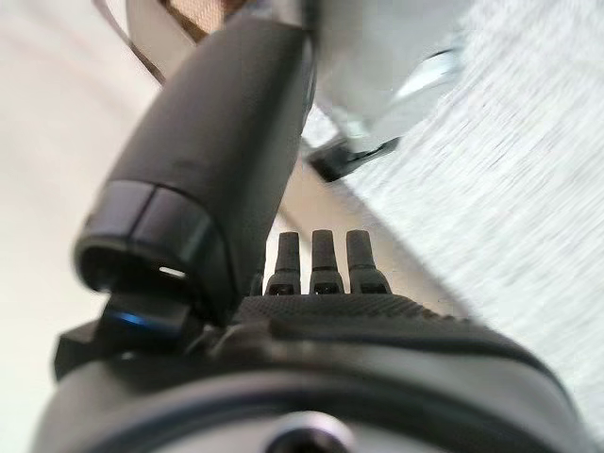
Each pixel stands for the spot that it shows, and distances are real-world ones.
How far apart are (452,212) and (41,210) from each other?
670mm

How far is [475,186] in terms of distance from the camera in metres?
0.597

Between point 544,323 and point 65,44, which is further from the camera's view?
point 544,323

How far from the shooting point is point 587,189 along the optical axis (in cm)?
55.8

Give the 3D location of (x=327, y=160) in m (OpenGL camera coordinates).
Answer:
(0.108, 0.140, -0.633)

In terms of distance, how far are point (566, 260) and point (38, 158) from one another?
2.754ft

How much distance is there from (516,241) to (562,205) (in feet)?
0.361

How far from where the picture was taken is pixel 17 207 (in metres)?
0.199

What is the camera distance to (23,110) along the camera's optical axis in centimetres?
22.5

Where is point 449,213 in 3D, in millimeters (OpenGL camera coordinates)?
(361, 21, -608)

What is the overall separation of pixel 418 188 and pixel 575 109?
326 mm

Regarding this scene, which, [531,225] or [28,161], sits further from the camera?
[531,225]

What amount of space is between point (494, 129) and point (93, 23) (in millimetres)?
702

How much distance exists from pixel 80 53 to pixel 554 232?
32.37 inches

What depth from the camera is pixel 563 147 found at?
56.3 centimetres

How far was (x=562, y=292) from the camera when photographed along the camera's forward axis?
1.851 feet

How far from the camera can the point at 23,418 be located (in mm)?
173

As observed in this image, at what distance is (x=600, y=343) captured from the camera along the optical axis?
1.798 feet

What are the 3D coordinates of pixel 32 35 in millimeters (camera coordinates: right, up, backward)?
(-232, 177, -264)

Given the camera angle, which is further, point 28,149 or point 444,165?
point 444,165

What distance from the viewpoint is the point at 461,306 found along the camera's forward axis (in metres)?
0.609
